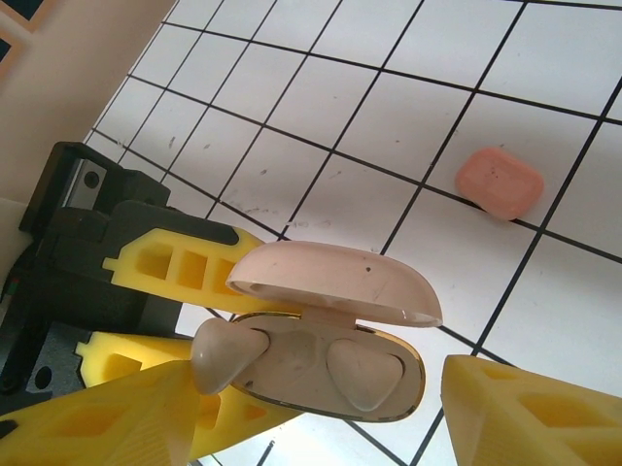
Which of the two gets the smaller horizontal pixel coordinate, the earbud seen at 225,347 or the pink block seen at 493,179? the earbud
If the gripper were directly over the tile seen at 400,126 but should be over the earbud seen at 225,347, which way should it shift to correct the error, right or left? left
If y coordinates were measured upward from the bottom edge of the photo, which of the earbud seen at 225,347 or the pink block seen at 493,179 would have the larger y? the pink block
If a plan requires the pink block seen at 493,179 to be right of the gripper in the camera view, is that requirement met? yes
